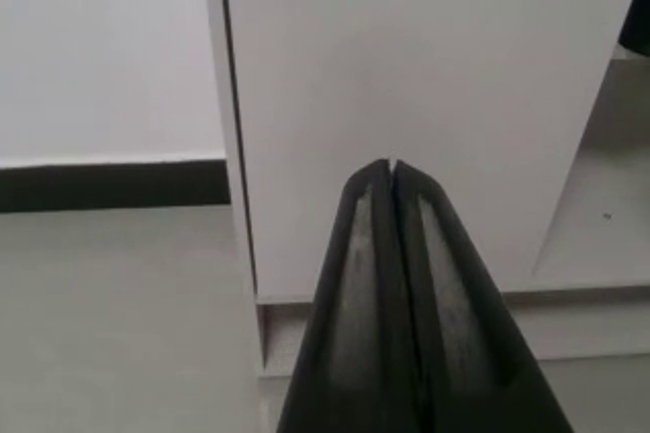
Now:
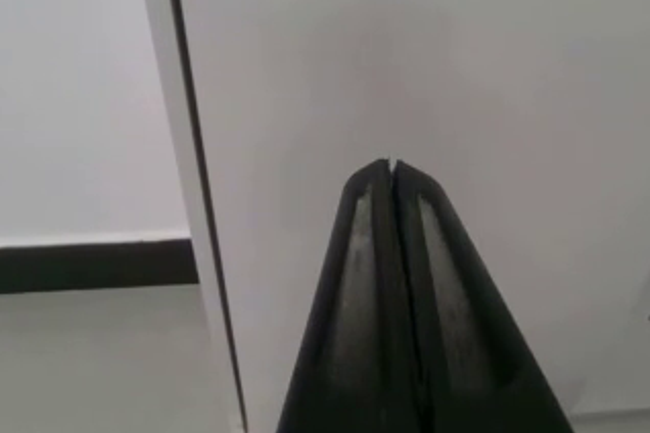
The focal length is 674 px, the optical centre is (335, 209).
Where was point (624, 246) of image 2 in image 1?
[560, 104]
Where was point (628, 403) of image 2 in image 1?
[582, 278]
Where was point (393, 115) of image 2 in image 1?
out of view
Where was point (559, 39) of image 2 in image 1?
out of view
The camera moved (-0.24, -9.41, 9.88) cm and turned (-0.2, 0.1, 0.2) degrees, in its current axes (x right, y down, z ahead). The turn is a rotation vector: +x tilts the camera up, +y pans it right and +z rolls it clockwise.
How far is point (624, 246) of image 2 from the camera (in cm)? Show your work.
In image 1: (560, 104)
Lens distortion: small
Corrected for the turn = (560, 104) rotated by (0.2, -0.1, -0.2) degrees = (558, 101)
Parallax in y = 101 − 246 = -145 px
Pixels from centre = 101 − 209 = -108 px
Depth = (focal length × move down − pixels from centre × move ahead) / parallax = (674 × (-9.41) − (-108) × 9.88) / (-145) = (-6342.34 − (-1067.04)) / (-145) = -5275.3 / (-145) = 36.4 cm
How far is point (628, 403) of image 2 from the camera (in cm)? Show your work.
In image 1: (582, 278)
Lens distortion: small
Corrected for the turn = (582, 278) rotated by (0.2, -0.1, -0.2) degrees = (581, 275)
Parallax in y = 275 − 403 = -128 px
Pixels from centre = 275 − 209 = 66 px
Depth = (focal length × move down − pixels from centre × move ahead) / parallax = (674 × (-9.41) − 66 × 9.88) / (-128) = (-6342.34 − 652.08) / (-128) = -6994.42 / (-128) = 54.6 cm
